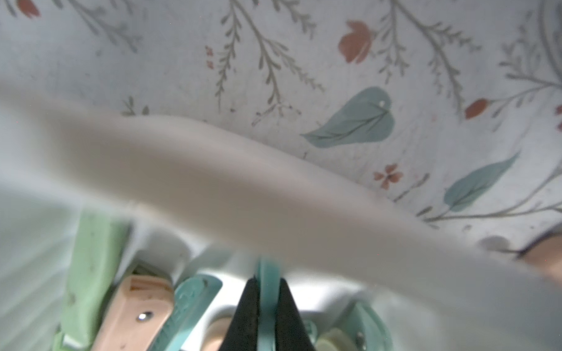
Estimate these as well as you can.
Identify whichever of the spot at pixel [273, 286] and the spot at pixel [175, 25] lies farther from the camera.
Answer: the spot at pixel [273, 286]
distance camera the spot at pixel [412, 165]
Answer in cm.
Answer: ~9 cm
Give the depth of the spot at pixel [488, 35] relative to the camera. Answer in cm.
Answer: ~7 cm
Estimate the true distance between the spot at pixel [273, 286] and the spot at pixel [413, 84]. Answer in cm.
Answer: ~9 cm
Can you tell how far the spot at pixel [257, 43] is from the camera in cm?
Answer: ~7 cm
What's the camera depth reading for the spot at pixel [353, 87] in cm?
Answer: ~8 cm
